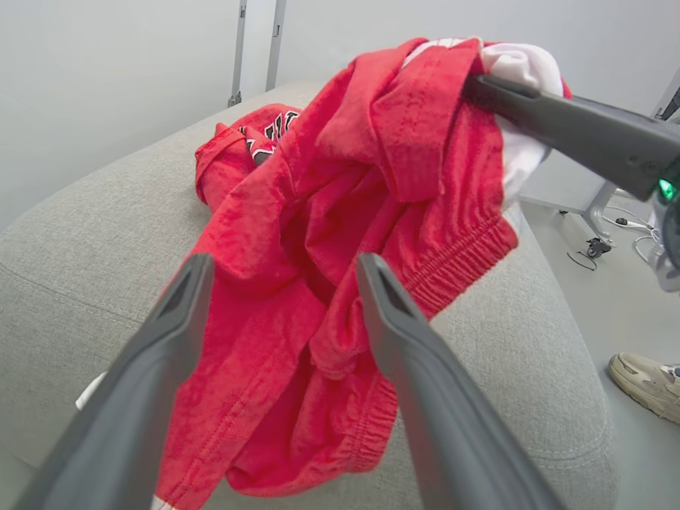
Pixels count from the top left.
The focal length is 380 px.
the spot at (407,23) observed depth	1160 mm
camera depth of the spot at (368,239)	172 mm
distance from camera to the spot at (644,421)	753 mm
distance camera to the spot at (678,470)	676 mm
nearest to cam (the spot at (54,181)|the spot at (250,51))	The spot at (54,181)
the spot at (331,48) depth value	1241 mm
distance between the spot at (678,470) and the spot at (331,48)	1321 mm
